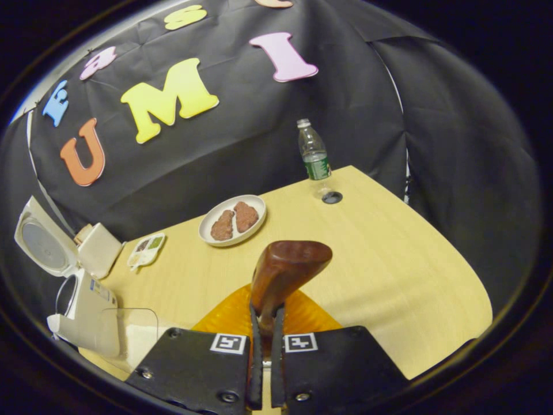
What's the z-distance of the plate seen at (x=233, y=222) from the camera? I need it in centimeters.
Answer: Approximately 50.4 cm
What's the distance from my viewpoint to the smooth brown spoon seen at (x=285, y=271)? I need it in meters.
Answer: Approximately 0.075 m
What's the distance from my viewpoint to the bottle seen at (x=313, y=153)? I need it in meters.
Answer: Approximately 0.399 m
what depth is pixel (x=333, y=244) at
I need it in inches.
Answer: Approximately 13.1 in
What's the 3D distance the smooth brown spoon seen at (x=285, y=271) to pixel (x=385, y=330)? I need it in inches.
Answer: Approximately 8.8 in
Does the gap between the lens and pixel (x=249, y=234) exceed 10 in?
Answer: Yes
